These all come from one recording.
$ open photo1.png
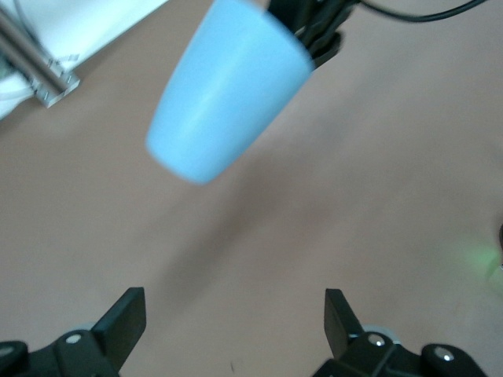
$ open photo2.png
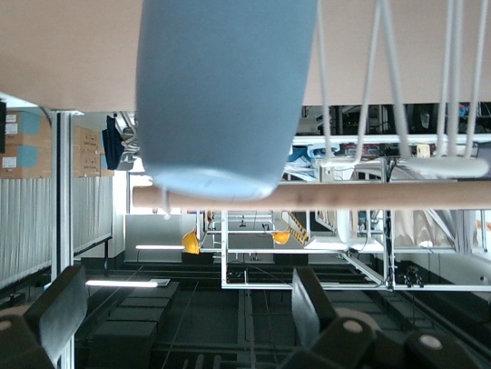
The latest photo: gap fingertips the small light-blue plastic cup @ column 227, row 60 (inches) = 4.1
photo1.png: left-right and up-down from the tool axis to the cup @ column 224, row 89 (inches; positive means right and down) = [-0.7, -5.9]
